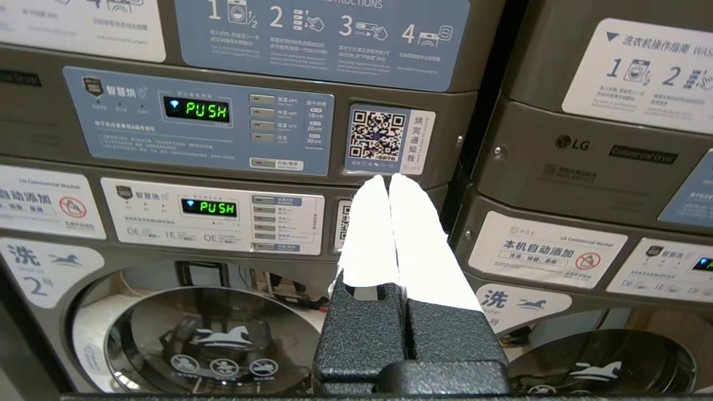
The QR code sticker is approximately 9.9 cm in width.
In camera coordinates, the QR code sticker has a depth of 43.7 cm.
